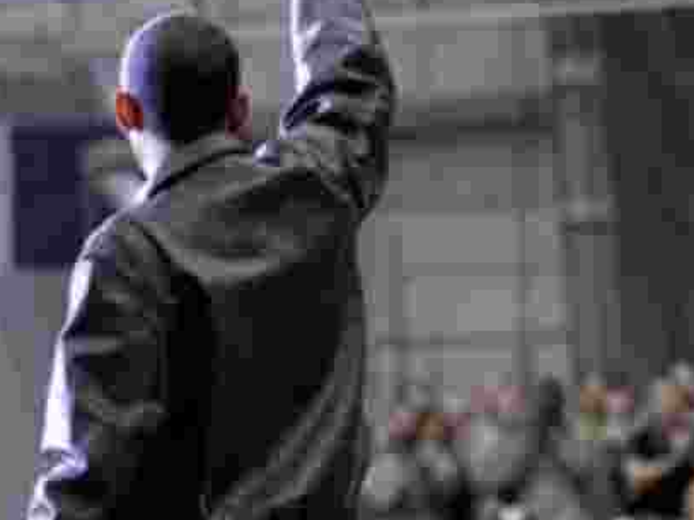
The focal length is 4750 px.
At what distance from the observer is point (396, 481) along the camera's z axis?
21.5m

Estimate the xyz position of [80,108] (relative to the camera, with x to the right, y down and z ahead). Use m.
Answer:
(-1.38, -0.79, 24.70)

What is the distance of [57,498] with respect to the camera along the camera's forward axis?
5.49m

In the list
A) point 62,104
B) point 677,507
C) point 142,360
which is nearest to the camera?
point 142,360

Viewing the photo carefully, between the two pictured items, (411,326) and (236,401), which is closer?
(236,401)

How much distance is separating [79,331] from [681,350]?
21607 millimetres

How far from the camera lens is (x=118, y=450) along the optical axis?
5.50 m

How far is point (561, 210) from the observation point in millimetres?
26912

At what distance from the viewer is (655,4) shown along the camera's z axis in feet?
71.6

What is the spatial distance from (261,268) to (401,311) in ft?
71.9

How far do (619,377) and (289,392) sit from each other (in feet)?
66.5

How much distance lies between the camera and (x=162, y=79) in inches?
227

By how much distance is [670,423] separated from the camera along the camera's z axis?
21.1 m

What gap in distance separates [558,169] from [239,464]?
2132 cm

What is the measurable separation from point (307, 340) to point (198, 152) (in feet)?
0.87

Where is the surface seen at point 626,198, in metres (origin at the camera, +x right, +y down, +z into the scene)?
(1.58, -0.35, 26.91)

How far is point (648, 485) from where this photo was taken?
68.4ft

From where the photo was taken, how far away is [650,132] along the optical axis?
27018 millimetres

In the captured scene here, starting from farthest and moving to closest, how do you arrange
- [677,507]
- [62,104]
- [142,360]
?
1. [62,104]
2. [677,507]
3. [142,360]

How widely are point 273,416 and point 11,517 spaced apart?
2013cm

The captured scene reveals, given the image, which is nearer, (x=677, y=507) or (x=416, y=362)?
(x=677, y=507)

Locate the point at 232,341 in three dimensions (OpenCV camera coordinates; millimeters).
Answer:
(-137, 98, 5698)

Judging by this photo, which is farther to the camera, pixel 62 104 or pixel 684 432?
pixel 62 104
